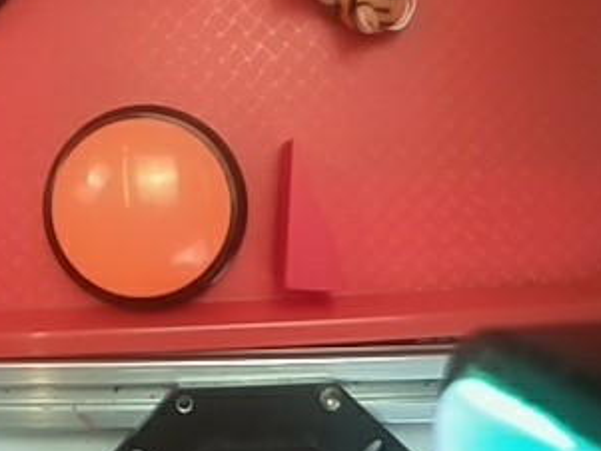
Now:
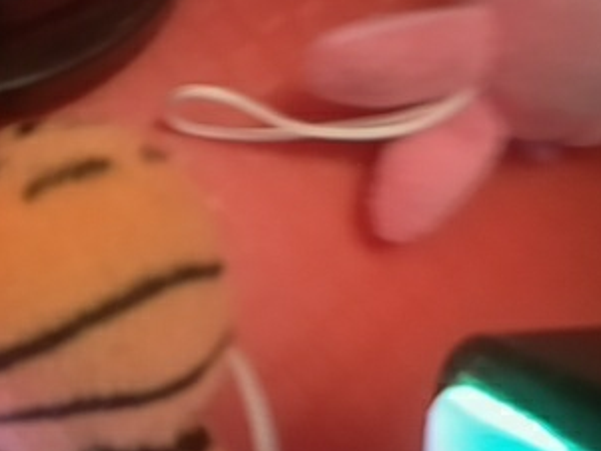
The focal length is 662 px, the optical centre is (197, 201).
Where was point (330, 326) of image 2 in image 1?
out of view
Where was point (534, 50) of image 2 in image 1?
out of view
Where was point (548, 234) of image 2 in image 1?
out of view
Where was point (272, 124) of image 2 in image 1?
out of view
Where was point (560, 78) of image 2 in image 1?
out of view
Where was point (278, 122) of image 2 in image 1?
out of view
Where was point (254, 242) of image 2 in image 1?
out of view
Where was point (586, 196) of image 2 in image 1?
out of view
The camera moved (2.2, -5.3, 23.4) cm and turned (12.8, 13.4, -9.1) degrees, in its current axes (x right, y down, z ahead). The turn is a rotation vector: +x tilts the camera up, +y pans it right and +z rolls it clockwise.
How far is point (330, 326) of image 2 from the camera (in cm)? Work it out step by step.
Match in image 1: out of view, so can't triangulate
Estimated depth: about 10.6 cm
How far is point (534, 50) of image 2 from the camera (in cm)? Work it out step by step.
Match in image 1: out of view, so can't triangulate
Estimated depth: about 9.5 cm
